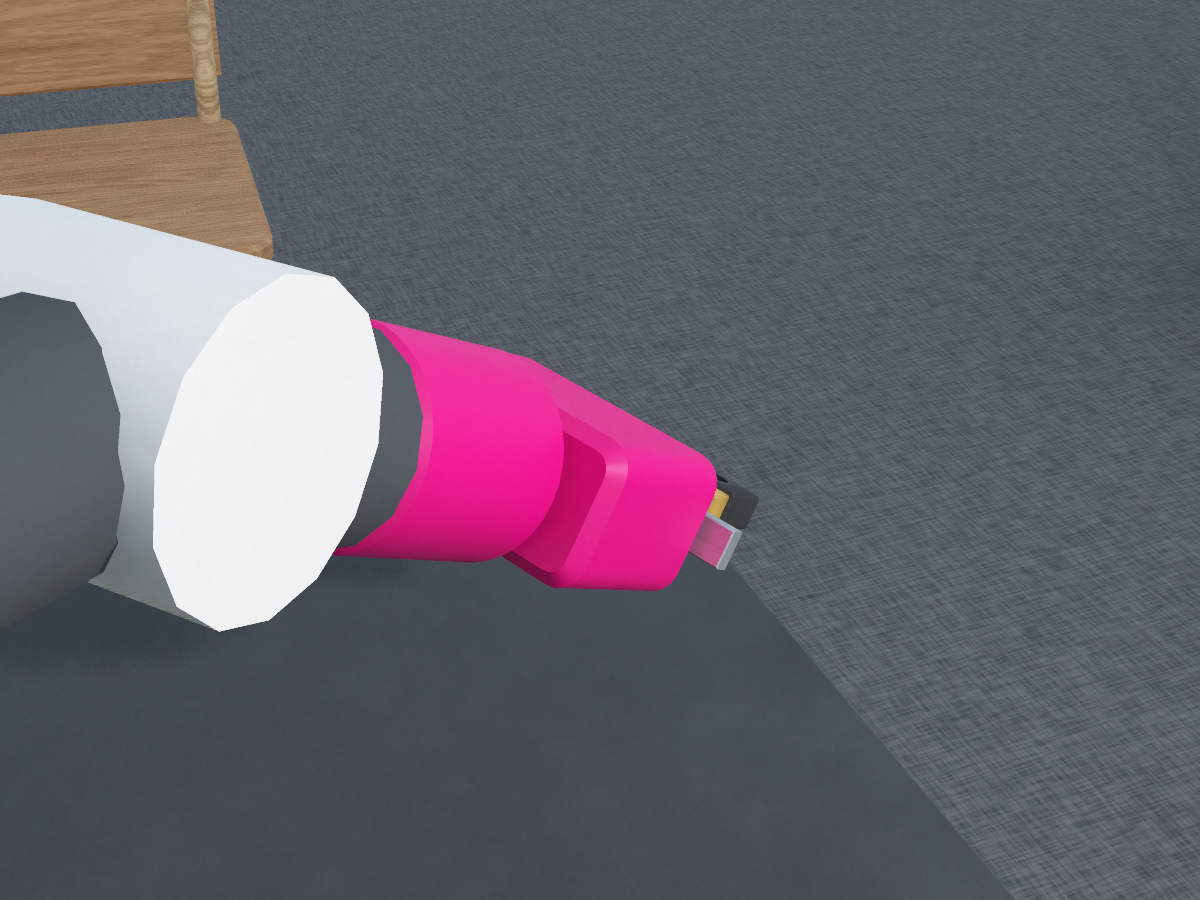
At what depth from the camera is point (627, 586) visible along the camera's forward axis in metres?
0.51

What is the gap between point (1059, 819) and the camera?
1.78 meters

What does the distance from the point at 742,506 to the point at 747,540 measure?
161.1 cm

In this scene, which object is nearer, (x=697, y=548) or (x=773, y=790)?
(x=697, y=548)

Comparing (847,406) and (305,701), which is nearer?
(305,701)

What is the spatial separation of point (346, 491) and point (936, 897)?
310mm

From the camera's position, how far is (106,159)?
2059mm

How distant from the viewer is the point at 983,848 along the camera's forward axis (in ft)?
5.72

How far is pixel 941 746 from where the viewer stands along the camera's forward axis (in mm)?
1875

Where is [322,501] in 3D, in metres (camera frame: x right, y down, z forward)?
(-0.062, 0.012, 0.390)

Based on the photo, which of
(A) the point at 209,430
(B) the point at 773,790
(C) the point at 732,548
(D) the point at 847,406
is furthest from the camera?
(D) the point at 847,406

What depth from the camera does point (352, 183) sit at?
317.7 cm

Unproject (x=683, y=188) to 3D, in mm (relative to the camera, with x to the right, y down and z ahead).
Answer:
(152, -475, 3171)

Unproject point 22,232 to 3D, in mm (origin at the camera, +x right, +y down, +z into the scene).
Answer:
(-123, -46, 372)

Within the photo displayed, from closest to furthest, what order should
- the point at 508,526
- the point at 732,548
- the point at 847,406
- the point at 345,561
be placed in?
the point at 508,526, the point at 732,548, the point at 345,561, the point at 847,406

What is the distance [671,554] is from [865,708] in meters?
1.45

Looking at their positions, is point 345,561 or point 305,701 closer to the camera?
point 305,701

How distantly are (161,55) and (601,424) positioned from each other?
69.54 inches

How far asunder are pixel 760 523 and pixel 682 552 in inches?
67.81

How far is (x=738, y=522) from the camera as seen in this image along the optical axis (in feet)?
1.99

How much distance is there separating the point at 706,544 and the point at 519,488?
0.280 feet

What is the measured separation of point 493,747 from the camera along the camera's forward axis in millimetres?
673

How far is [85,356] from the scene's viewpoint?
13.33 inches
